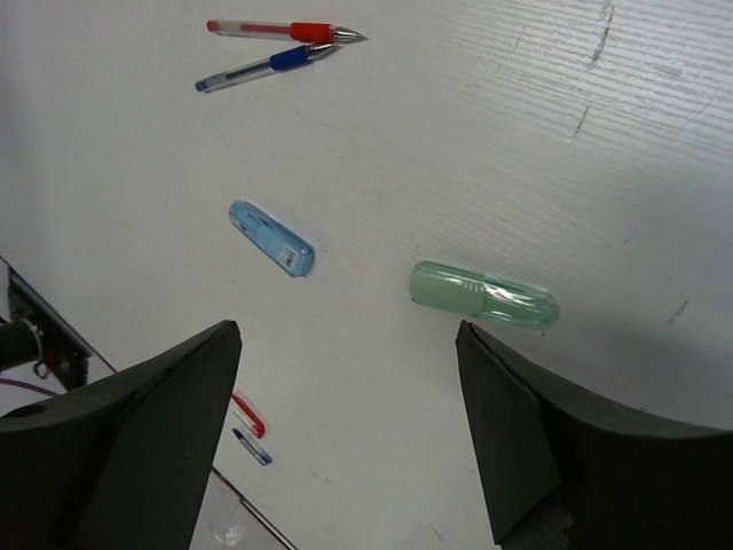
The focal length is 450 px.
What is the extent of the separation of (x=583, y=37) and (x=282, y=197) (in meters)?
0.216

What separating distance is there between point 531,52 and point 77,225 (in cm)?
52.6

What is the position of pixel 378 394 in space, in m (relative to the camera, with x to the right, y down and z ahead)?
(0.009, 0.084, 0.332)

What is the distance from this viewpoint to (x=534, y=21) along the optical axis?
0.219 metres

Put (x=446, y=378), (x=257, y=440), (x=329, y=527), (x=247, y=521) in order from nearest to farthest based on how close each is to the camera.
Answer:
(x=446, y=378) → (x=329, y=527) → (x=257, y=440) → (x=247, y=521)

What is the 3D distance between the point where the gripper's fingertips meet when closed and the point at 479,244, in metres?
0.139

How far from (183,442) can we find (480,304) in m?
0.192

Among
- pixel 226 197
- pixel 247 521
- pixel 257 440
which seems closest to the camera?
pixel 226 197

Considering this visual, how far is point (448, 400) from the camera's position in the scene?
29.9 cm

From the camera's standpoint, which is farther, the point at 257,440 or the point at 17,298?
the point at 17,298

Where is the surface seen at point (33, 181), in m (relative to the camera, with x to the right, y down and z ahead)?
(-0.424, -0.127, 0.564)

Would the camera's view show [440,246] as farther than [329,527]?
No

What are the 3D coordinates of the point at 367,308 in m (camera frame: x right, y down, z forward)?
(0.000, 0.019, 0.319)

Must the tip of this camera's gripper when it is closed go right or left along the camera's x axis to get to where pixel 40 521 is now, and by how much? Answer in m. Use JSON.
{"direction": "left", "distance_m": 0.040}

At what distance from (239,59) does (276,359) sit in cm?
23.8

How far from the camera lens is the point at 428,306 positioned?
28.3 centimetres

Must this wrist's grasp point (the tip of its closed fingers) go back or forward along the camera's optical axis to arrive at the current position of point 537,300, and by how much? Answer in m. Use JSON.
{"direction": "forward", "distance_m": 0.096}

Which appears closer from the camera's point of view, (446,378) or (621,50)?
(621,50)

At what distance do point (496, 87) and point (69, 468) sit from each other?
243 millimetres

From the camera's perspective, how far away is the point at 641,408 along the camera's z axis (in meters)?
0.234

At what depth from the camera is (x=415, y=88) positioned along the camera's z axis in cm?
26.1

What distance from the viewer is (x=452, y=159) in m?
0.258

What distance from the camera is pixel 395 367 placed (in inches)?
12.49

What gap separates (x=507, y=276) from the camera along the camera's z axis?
0.844 feet

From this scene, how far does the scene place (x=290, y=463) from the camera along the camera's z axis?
16.15 inches

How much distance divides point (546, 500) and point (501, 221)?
19.4cm

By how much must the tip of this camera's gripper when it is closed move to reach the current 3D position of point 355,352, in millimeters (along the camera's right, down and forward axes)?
(-2, 36, 185)
